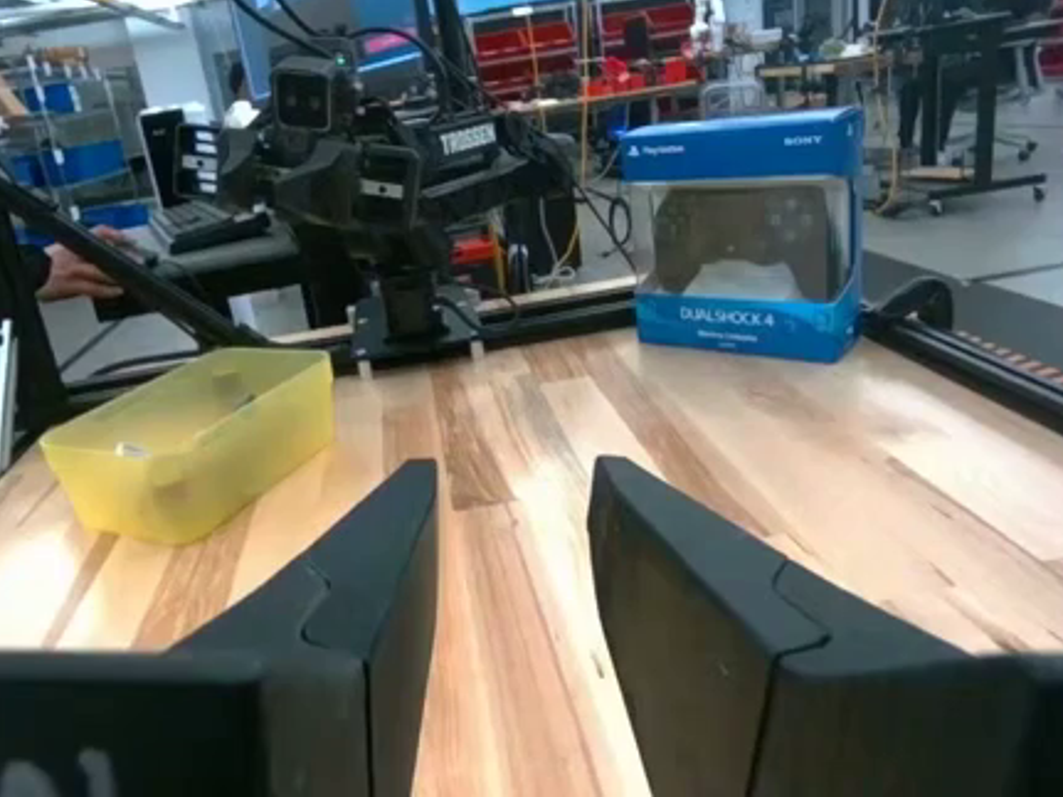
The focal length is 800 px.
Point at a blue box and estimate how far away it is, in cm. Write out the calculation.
Pixel: (741, 230)
Edge pixels: (741, 117), (741, 354)
Apparent span = 354 - 117 = 237 px
Actual span ≈ 18.5 cm
Depth = focal length · actual span / apparent span = 800 · 18.5 / 237 = 62.4 cm
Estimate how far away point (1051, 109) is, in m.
4.96
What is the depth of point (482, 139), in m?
0.76
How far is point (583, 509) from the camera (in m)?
0.46
